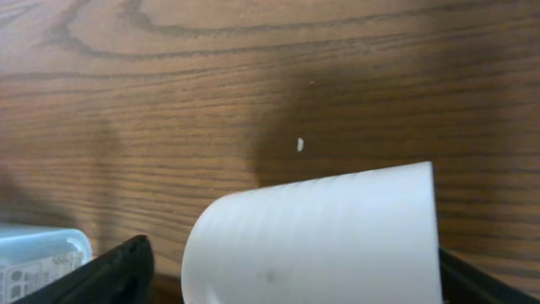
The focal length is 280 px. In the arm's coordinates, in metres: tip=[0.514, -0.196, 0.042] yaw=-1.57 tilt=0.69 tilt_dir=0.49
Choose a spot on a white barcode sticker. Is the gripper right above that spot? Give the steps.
White barcode sticker: at (25, 277)
Where the gripper would land: (302, 232)
Error right in the image ≈ -0.150 m
Error up in the image ≈ -0.029 m
Image right, in the arm's axes = (cos(yaw), sin(yaw)) = (cos(-1.57), sin(-1.57)) = (0.001, -1.000)
Image up, in the arm's axes = (-sin(yaw), cos(yaw)) = (1.000, 0.001)
Move = error right * image right + error up * image up = -0.150 * (0.001, -1.000) + (-0.029) * (1.000, 0.001) = (-0.029, 0.150) m
Goal = tip + move = (0.514, -0.196) + (-0.029, 0.150) = (0.485, -0.046) m
Distance to move = sqrt((-0.029)^2 + 0.150^2) = 0.153 m
Lined up (within 0.02 m)? 0.153 >= 0.02, so no
